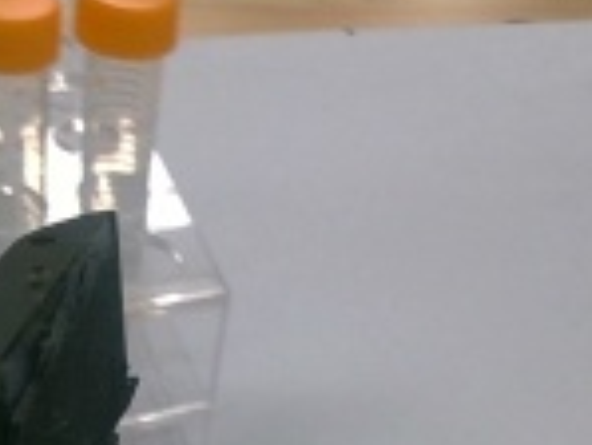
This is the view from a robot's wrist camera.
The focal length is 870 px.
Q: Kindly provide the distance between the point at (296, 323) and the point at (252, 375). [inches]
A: 1.1 in
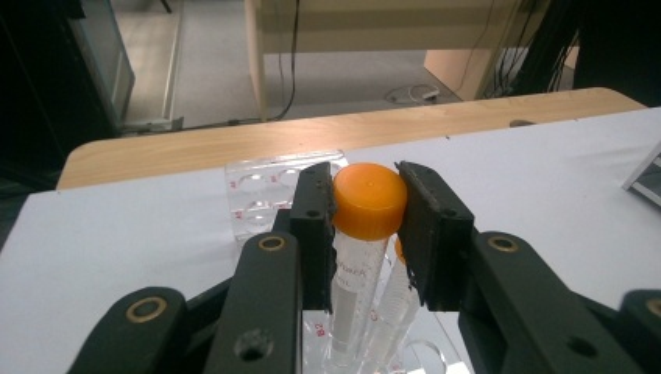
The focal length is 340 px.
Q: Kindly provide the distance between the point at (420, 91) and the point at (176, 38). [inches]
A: 67.1 in
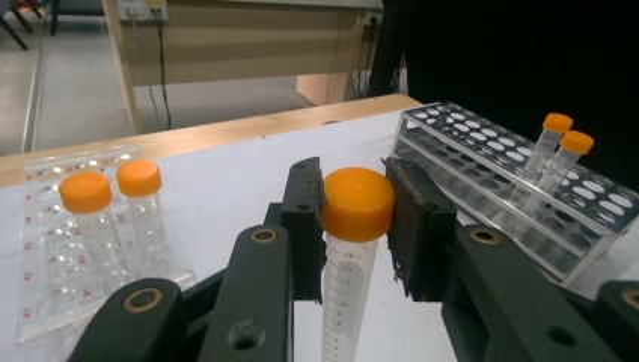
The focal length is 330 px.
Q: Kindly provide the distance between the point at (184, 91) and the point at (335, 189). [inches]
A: 92.2 in
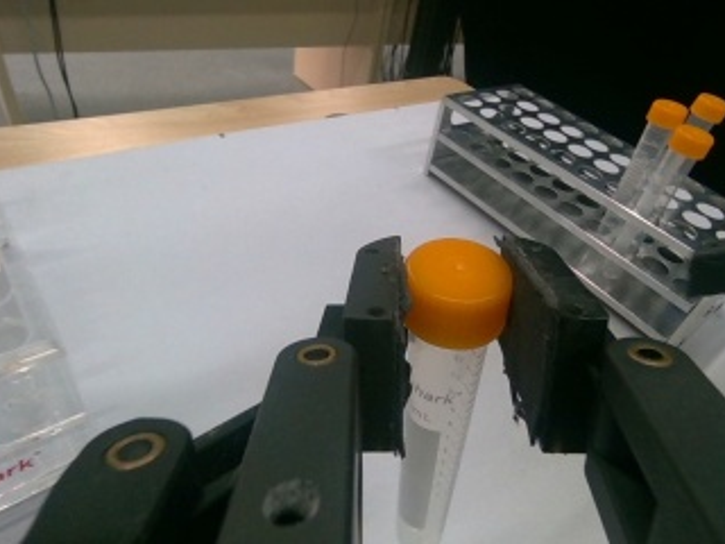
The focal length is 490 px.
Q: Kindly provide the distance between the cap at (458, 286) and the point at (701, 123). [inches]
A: 12.2 in
